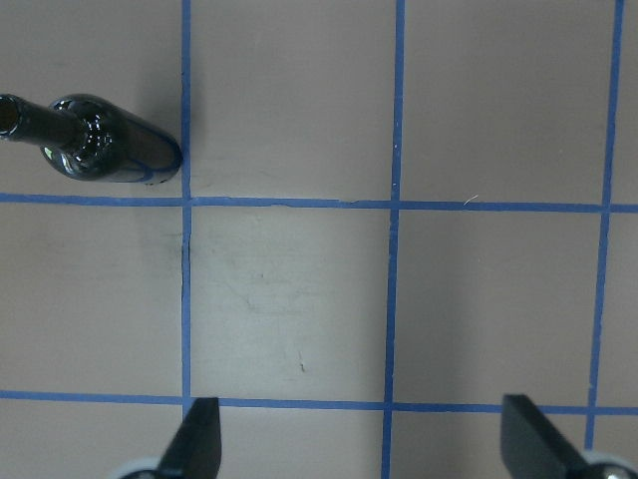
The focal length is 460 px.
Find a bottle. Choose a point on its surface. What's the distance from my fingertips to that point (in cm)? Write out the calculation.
Where the fingertips would meet: pixel (357, 406), depth ~ 16.0 cm
Bottle: pixel (92, 140), depth ~ 36.3 cm
Ahead = object depth - fingertip depth = 36.3 - 16.0 = 20.3 cm
Right of the fingertips ~ -19.4 cm
Down from the fingertips ~ -13.6 cm
Distance = sqrt(ahead**2 + right**2 + down**2) = sqrt(20.3**2 + (-19.4)**2 + (-13.6)**2) = 31.2 cm
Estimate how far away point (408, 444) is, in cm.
55.0
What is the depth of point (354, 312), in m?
0.539
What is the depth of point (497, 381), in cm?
54.2
